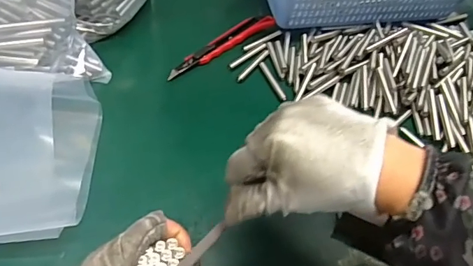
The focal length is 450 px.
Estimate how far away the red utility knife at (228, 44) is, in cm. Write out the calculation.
Edges: (168, 76), (273, 17)
Physical size across the line of sight ≈ 14.1 cm
Apparent size = √((273 - 168)² + (76 - 17)²) = 120 px
Depth = focal length × physical size / apparent size = 450 × 14.1 / 120 = 52.9 cm
